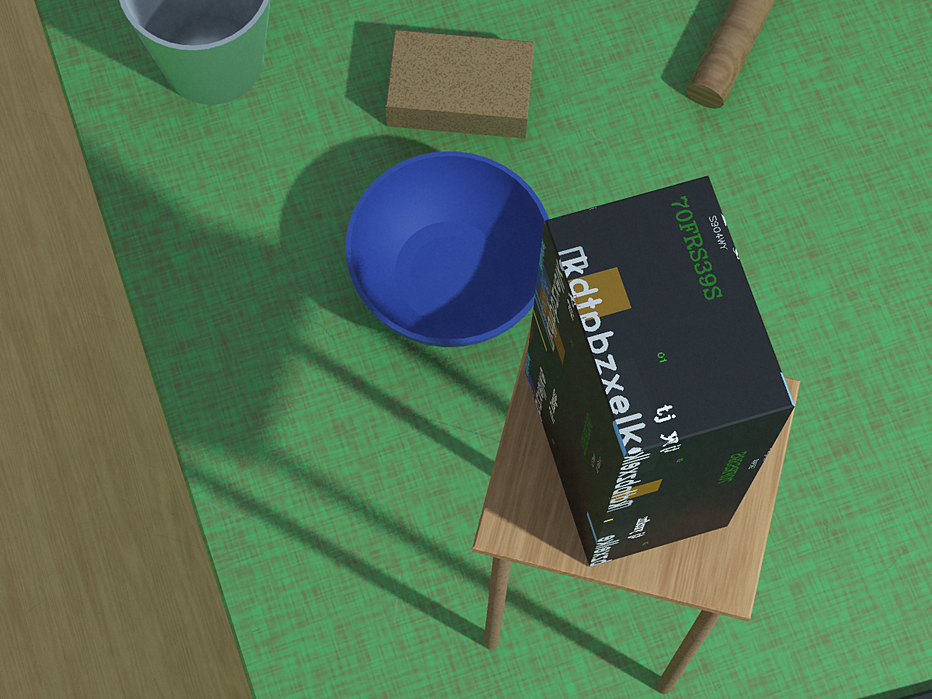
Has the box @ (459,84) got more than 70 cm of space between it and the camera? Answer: yes
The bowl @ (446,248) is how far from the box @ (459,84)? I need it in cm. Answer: 10.0 cm
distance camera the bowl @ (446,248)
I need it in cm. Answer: 117.5 cm
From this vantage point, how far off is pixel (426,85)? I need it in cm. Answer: 118.3 cm
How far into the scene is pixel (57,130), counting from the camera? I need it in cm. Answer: 187.9 cm
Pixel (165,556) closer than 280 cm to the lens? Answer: yes
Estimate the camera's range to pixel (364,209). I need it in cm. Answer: 114.5 cm
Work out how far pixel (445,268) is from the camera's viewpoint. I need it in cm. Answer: 117.1 cm
